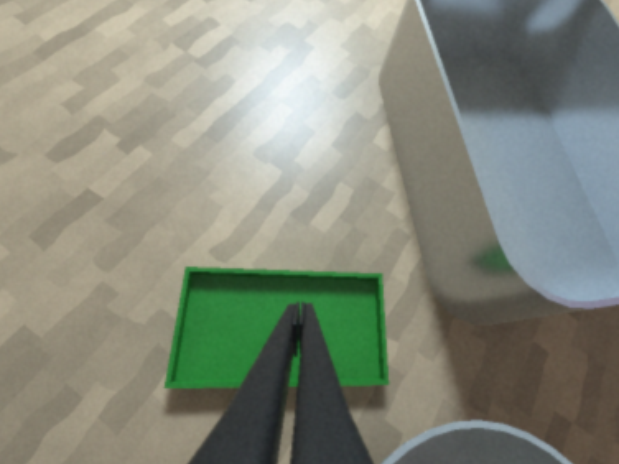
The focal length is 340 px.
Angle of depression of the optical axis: 70 degrees
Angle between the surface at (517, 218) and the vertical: 90 degrees
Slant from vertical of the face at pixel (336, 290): 90 degrees
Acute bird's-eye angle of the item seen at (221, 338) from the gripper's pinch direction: 2 degrees
